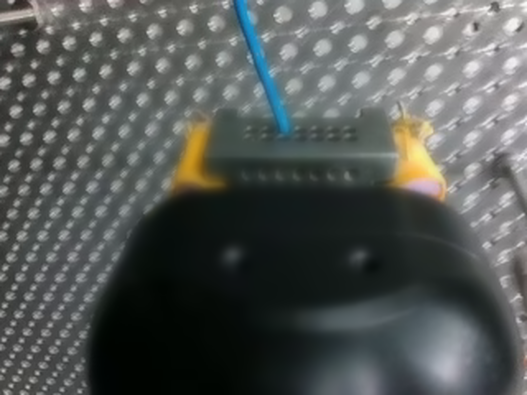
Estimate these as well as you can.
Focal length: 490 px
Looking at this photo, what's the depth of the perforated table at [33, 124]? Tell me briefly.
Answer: 14.1 inches from the camera.
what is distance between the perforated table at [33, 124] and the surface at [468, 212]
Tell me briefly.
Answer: ~11.9 inches
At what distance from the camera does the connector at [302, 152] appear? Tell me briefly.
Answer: It's roughly 4.7 inches from the lens.
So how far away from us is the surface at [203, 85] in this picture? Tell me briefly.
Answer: Looks like 12.2 inches.
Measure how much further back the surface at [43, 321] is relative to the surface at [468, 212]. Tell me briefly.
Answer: It's 5.7 inches deeper.
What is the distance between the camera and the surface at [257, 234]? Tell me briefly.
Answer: Roughly 3.3 inches.
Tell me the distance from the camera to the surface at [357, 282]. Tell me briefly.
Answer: That's 2.9 inches.
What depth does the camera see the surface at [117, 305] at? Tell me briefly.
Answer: Depth: 3.0 inches.
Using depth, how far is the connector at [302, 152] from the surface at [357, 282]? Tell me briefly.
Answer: That's roughly 2.1 inches.
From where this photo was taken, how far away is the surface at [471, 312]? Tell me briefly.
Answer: About 2.8 inches from the camera.
